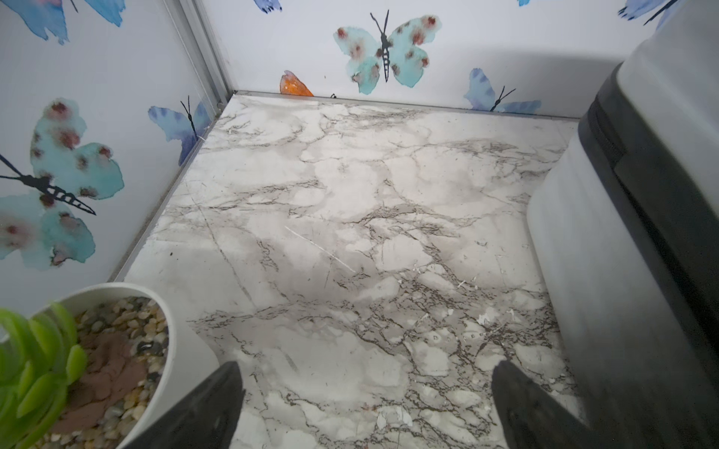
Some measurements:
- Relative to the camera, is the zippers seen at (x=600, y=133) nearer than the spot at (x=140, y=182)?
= Yes
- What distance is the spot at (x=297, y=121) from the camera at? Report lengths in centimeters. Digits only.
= 37.1
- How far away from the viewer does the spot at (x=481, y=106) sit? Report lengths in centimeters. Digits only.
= 42.2
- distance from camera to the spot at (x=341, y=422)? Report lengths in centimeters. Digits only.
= 18.5
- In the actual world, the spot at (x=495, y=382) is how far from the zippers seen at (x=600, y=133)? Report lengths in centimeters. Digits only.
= 18.9
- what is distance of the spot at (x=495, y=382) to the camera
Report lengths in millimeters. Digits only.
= 88
